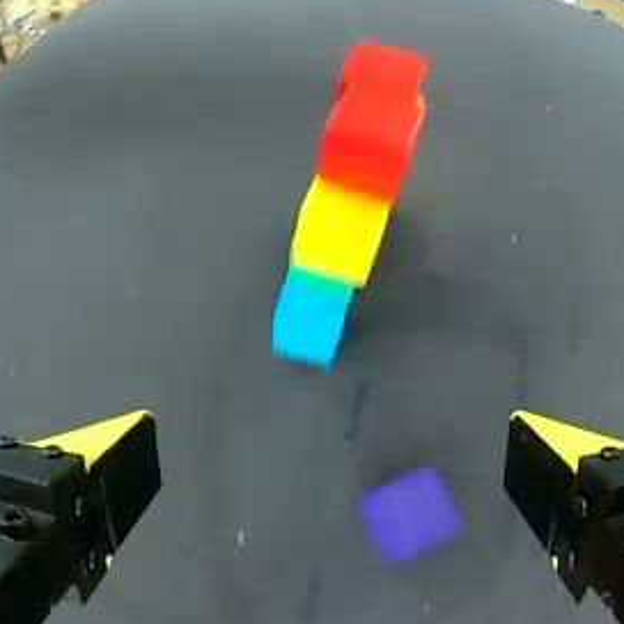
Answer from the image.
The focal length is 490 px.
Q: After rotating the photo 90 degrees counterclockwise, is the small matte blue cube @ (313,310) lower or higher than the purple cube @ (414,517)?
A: Lower
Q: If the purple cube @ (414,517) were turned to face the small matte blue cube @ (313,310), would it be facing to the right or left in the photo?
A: Left
